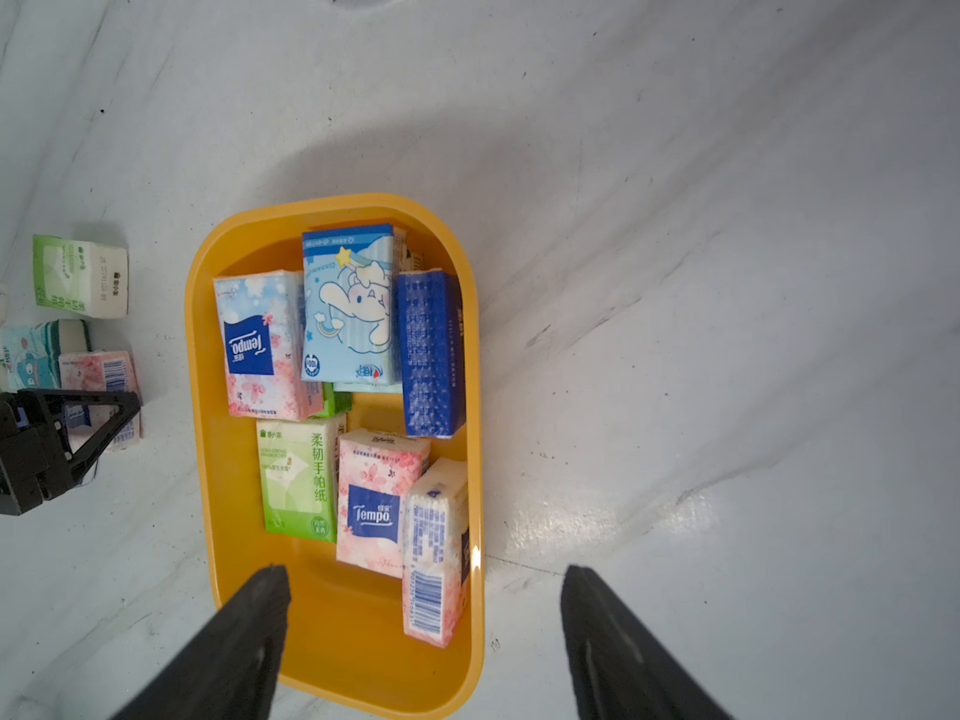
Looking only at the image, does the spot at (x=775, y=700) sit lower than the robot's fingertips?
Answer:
Yes.
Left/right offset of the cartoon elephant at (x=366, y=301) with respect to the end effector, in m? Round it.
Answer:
0.03 meters left.
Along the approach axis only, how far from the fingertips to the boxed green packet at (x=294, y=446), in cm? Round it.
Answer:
Approx. 14 centimeters.
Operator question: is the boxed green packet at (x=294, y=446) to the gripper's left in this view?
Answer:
Yes.
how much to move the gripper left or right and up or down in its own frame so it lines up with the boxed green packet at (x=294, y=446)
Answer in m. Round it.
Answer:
It's 0.08 meters left and 0.07 meters down in the gripper's frame.
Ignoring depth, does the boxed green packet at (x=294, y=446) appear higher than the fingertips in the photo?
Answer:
Yes.
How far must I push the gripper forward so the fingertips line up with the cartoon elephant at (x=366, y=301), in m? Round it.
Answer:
It's 0.12 meters.
